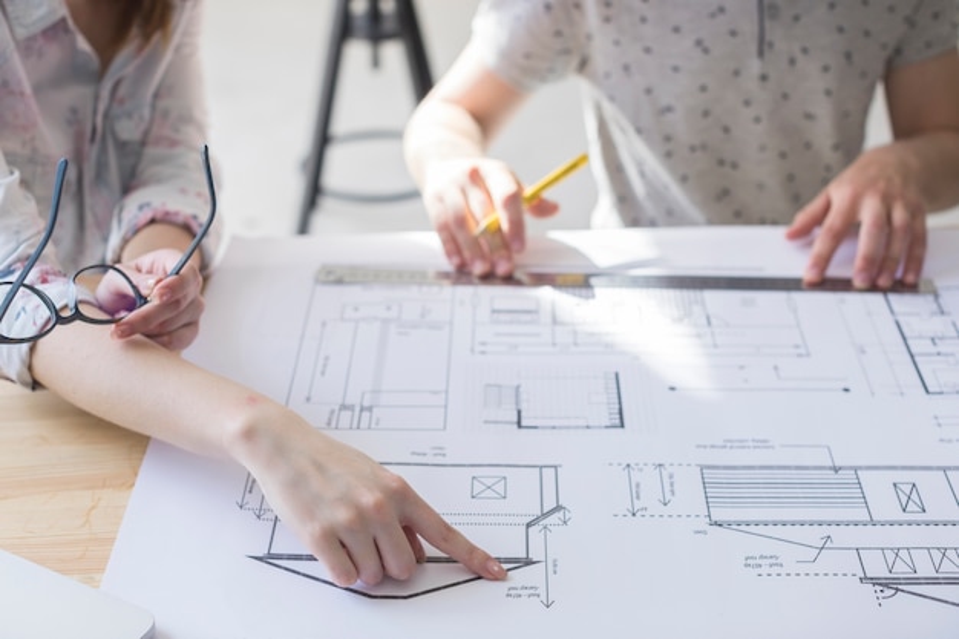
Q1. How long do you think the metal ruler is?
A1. ~0.48 m

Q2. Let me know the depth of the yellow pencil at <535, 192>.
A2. ~1.35 m

